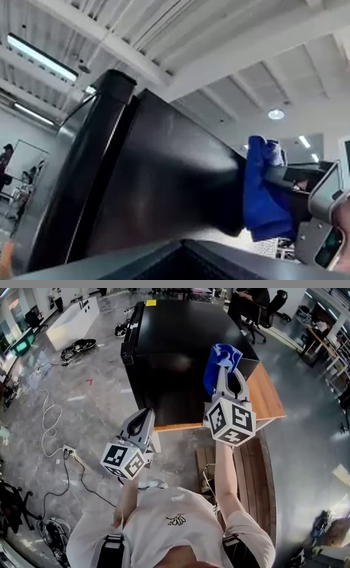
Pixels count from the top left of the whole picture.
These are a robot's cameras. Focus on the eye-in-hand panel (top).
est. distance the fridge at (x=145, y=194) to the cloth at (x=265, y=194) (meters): 0.18
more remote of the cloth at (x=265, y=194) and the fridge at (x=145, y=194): cloth
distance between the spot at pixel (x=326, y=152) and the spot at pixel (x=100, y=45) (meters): 6.35
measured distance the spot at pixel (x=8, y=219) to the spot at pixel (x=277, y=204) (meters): 4.76
